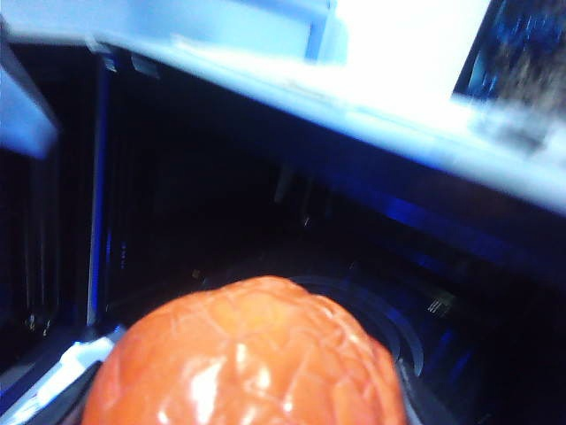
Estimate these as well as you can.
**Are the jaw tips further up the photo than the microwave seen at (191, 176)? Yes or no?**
No

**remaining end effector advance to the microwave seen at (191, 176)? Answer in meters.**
0.273

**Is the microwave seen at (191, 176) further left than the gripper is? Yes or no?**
Yes

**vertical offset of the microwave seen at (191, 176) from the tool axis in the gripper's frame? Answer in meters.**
down by 0.087

